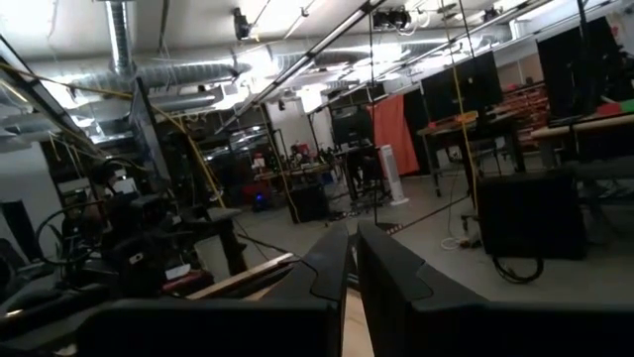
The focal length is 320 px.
[INFO] distance between the surface at (352, 73) and the surface at (612, 249) (cm): 445
[INFO] nearest pick (the surface at (356, 205), the surface at (534, 260)): surface at (534, 260)
[INFO] the surface at (538, 22) farther than the surface at (13, 320) by (cm): 425
[INFO] the surface at (612, 249) distance to camera (cm): 199
